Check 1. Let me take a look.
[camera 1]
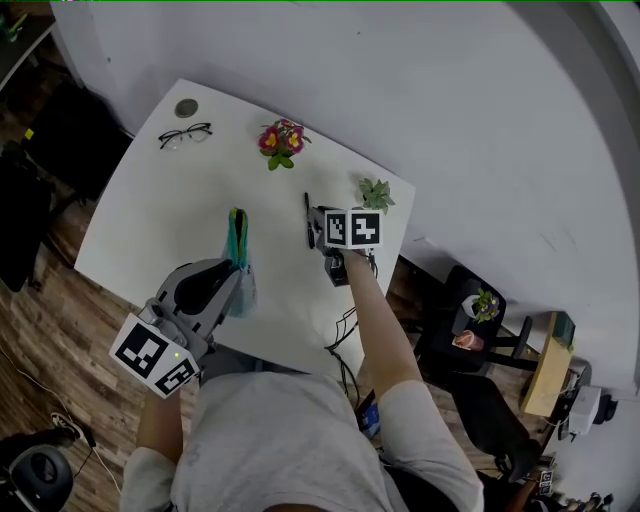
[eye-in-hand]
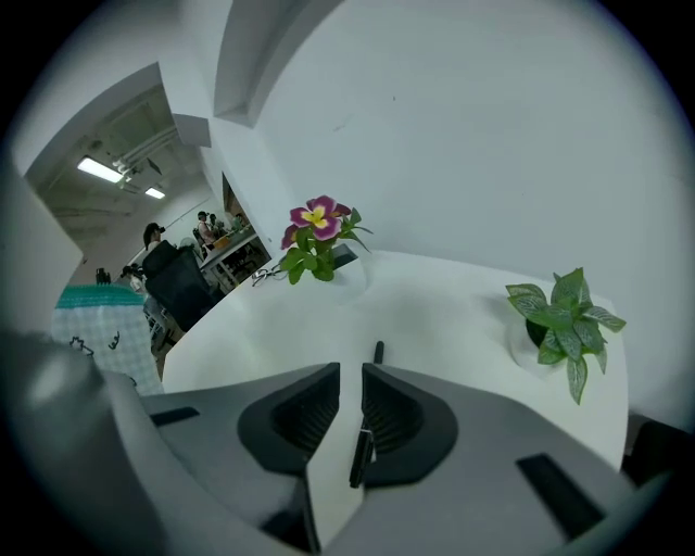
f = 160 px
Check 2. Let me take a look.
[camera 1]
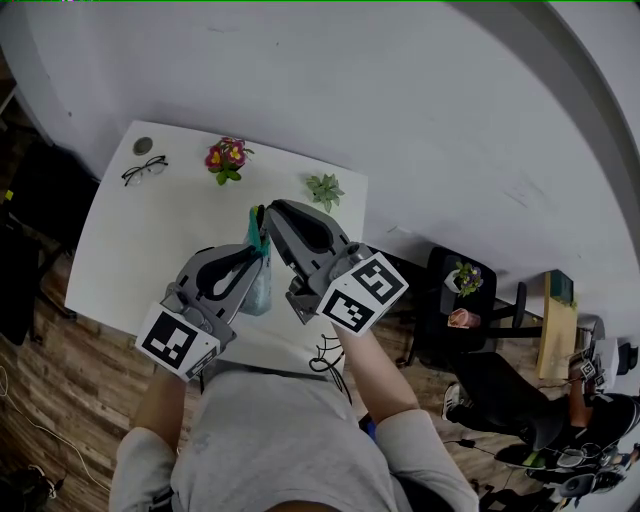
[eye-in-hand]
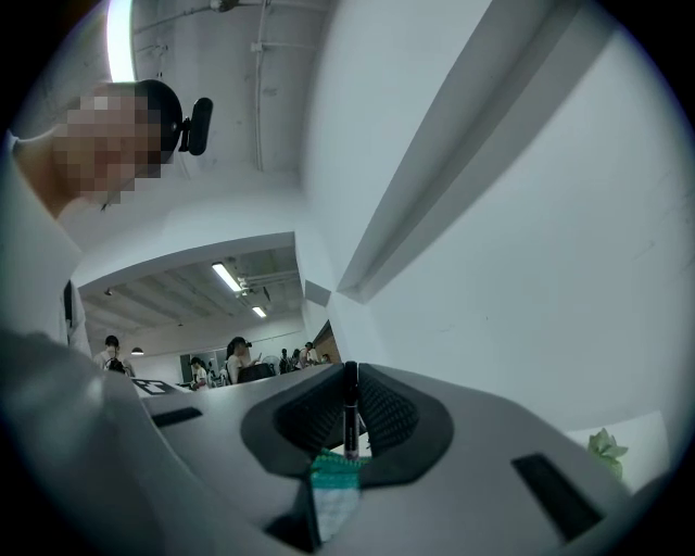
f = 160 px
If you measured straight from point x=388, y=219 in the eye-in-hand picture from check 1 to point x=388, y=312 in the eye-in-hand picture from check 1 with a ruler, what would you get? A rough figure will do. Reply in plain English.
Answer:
Measured point to point, point x=388, y=219 in the eye-in-hand picture from check 1 and point x=388, y=312 in the eye-in-hand picture from check 1 are 29 cm apart.
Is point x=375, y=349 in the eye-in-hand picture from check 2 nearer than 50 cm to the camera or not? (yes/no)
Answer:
no
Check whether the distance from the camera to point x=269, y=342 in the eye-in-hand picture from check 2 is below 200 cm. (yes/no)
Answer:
no
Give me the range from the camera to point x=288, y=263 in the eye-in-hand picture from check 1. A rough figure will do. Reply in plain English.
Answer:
The distance from the camera to point x=288, y=263 in the eye-in-hand picture from check 1 comes out to 19 cm.
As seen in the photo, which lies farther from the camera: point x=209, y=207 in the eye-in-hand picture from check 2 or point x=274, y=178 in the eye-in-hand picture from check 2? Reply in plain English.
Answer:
Of point x=209, y=207 in the eye-in-hand picture from check 2 and point x=274, y=178 in the eye-in-hand picture from check 2, the one sitting further away is point x=274, y=178 in the eye-in-hand picture from check 2.
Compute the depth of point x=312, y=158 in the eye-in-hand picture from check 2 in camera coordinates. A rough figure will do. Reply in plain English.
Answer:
The distance from the camera to point x=312, y=158 in the eye-in-hand picture from check 2 is 113 cm.
